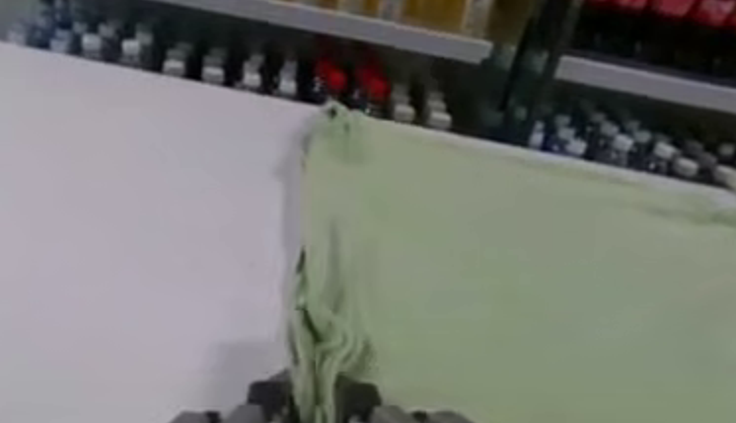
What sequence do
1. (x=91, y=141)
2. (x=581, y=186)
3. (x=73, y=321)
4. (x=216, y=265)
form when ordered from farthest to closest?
(x=581, y=186) → (x=91, y=141) → (x=216, y=265) → (x=73, y=321)

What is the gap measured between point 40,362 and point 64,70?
0.26 metres

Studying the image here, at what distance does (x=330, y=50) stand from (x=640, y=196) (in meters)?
0.89

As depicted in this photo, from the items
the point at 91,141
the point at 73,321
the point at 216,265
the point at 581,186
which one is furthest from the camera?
the point at 581,186

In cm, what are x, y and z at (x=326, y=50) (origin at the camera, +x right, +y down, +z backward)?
(-8.1, -29.6, -122.4)

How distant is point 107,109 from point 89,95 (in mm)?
21

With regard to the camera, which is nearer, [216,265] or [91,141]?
[216,265]

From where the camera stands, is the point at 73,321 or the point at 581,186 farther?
the point at 581,186

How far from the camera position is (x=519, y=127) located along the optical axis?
119.0 cm

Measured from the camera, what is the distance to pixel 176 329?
23.9 centimetres

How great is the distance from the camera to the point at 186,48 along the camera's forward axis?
1.16 metres

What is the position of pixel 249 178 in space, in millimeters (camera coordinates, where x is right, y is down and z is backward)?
(-64, -17, -346)

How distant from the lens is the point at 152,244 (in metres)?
0.28

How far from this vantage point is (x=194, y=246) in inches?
11.26

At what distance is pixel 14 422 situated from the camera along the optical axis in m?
0.19

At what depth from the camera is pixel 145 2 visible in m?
1.25

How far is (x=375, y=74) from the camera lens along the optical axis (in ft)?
3.95

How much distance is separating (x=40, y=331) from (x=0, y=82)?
0.744 feet

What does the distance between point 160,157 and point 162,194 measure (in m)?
0.04

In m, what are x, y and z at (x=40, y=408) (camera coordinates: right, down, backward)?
(-0.105, 0.063, -0.194)

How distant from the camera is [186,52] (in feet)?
3.79

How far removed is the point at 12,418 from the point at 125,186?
0.15 meters

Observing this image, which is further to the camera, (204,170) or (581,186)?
(581,186)
